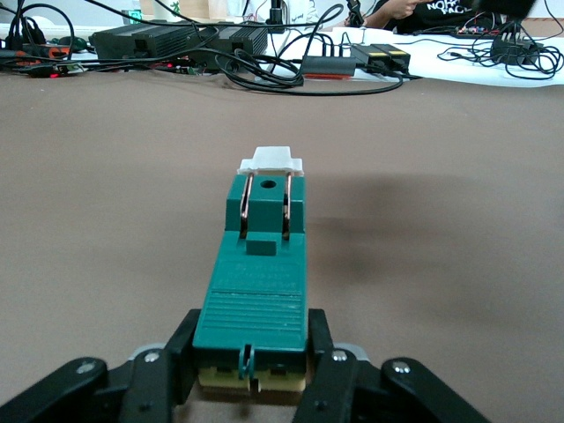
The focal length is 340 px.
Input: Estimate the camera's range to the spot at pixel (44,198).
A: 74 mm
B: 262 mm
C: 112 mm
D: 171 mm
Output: B
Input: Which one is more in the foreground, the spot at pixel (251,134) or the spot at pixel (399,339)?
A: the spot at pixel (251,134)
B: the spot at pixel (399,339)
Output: B
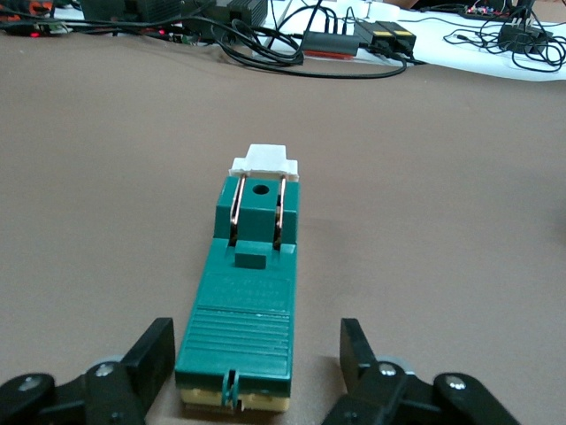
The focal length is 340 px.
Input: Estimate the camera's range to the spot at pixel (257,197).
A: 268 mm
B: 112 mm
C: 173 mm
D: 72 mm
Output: C
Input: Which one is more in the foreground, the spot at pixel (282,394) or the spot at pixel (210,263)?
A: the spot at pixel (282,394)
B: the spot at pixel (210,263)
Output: A
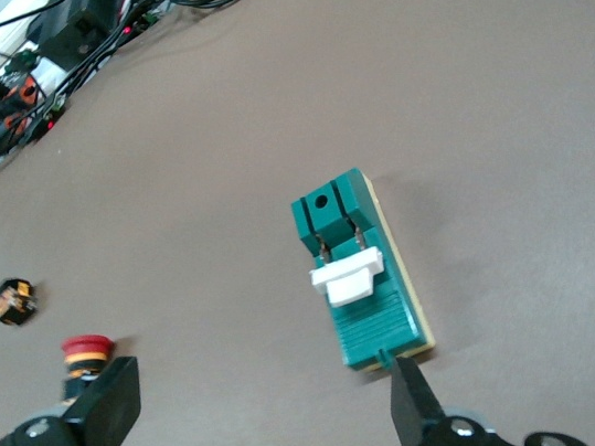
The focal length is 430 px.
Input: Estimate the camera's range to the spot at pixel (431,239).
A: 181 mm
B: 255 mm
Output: B
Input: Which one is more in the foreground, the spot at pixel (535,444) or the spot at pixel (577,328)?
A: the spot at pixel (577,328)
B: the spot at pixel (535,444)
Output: B
